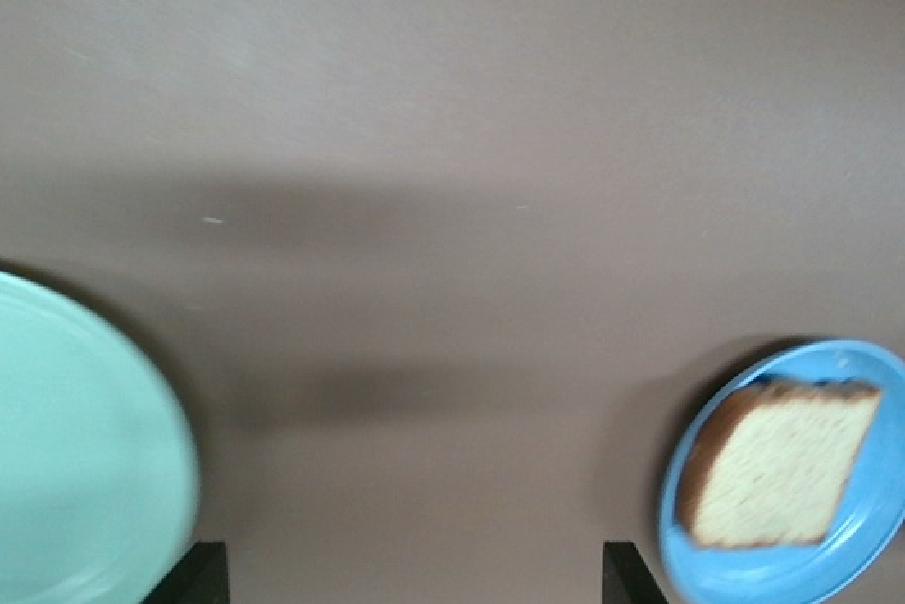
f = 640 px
how far do the fingers have to go forward to get to the mint-green plate at (41, 504)
No need to be exact.
=> 0.12 metres.
left or right of the jaws: the mint-green plate at (41, 504)
=> Left.
